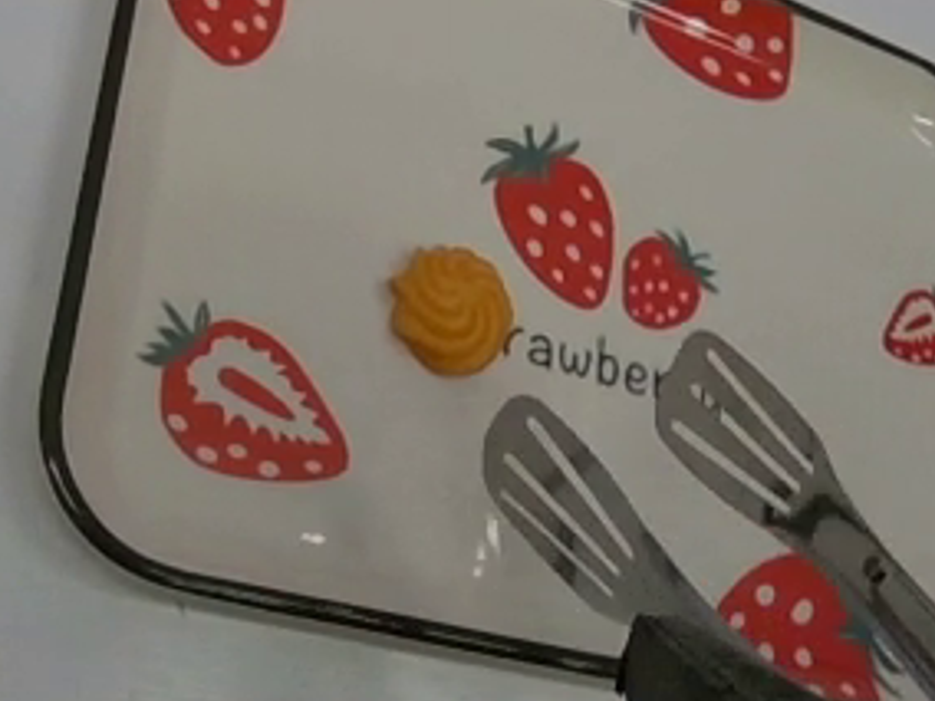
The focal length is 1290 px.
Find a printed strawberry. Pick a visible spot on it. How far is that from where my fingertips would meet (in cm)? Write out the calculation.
Where the fingertips would meet: pixel (271, 639), depth ≈ 14.9 cm
Printed strawberry: pixel (241, 406), depth ≈ 37.1 cm
Forward = object depth - fingertip depth = 37.1 - 14.9 = 22.2 cm
Right of the fingertips ≈ -1.7 cm
Down from the fingertips ≈ -4.3 cm
Straight-line distance = √(forward² + right² + down²) = √(22.2² + (-1.7)² + (-4.3)²) = 22.7 cm
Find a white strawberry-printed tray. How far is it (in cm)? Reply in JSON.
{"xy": [383, 51], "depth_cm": 41.6}
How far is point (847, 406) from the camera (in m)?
0.465
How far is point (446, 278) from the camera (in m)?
0.401
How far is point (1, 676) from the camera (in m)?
0.331
